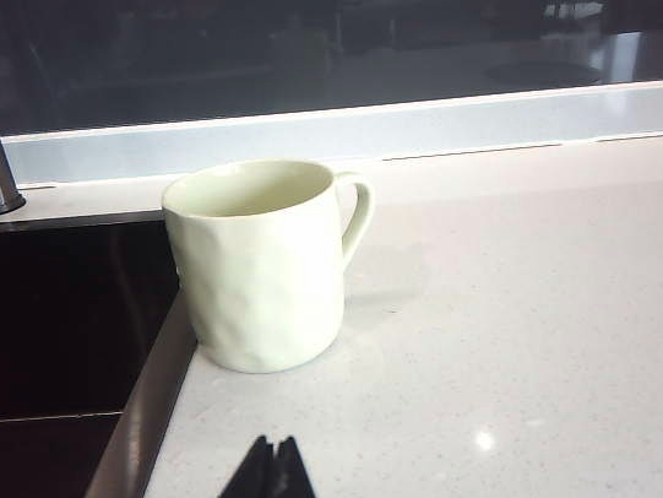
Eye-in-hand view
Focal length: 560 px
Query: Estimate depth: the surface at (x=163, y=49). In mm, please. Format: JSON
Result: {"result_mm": 571}
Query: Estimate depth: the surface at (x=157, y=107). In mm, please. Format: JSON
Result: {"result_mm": 596}
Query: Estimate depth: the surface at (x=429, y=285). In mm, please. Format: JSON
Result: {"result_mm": 360}
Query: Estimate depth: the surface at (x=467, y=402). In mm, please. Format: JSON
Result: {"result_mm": 263}
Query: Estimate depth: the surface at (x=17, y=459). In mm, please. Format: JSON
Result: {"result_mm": 516}
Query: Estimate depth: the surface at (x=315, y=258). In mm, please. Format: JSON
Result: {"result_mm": 273}
